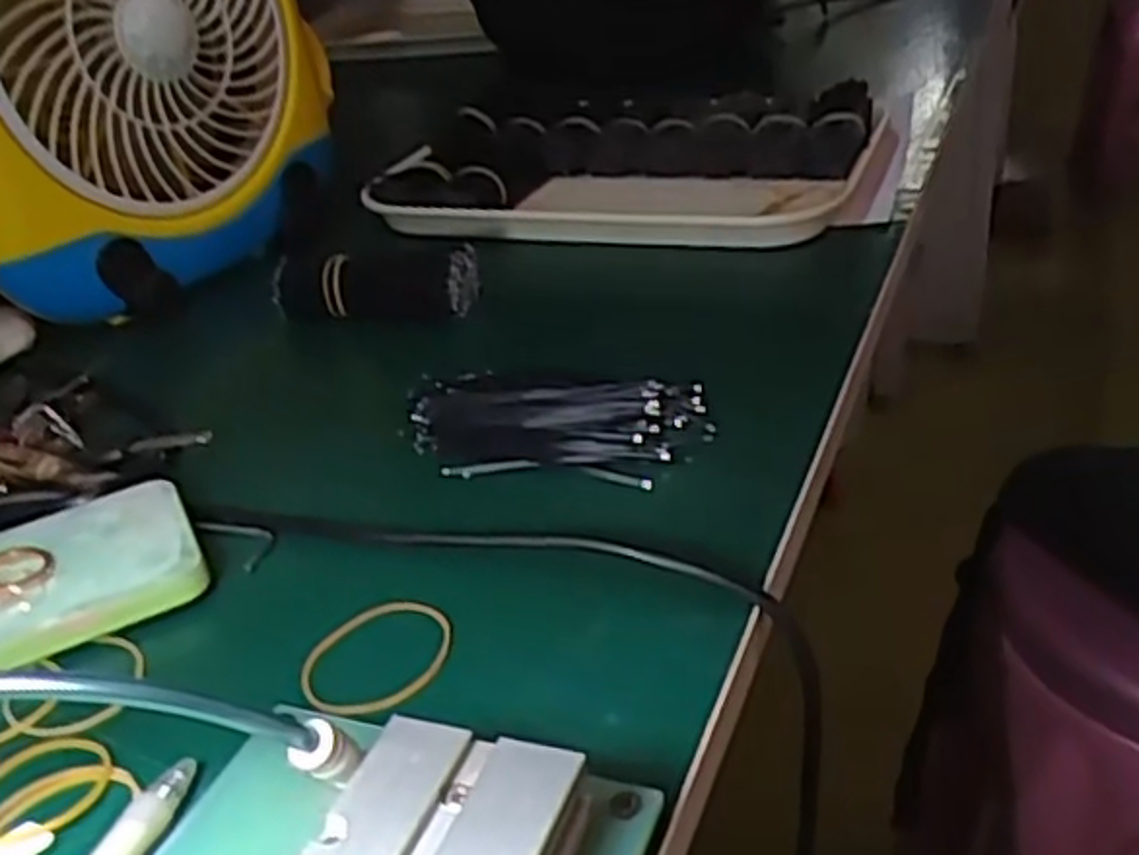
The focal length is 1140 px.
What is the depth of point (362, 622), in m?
0.36
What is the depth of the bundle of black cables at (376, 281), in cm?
59.4
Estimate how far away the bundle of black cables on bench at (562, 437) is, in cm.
46.4
